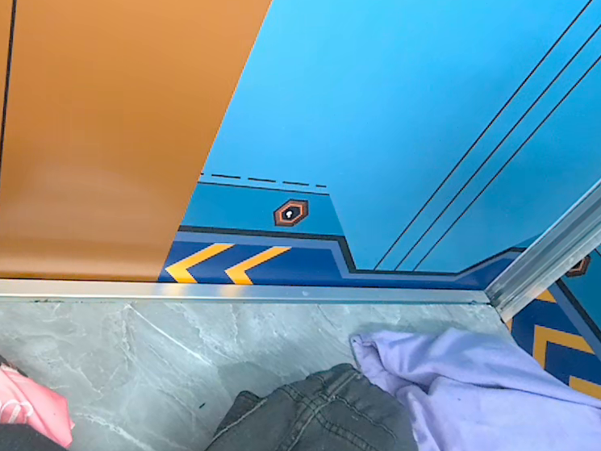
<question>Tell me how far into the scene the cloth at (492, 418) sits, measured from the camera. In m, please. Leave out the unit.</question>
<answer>0.707</answer>
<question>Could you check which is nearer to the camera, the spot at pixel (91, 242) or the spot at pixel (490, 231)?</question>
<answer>spot at pixel (91, 242)</answer>
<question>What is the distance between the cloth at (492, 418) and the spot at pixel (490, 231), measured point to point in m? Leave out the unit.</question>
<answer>0.268</answer>
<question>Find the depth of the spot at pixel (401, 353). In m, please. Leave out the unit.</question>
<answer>0.764</answer>
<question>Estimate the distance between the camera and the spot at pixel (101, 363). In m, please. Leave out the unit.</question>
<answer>0.544</answer>
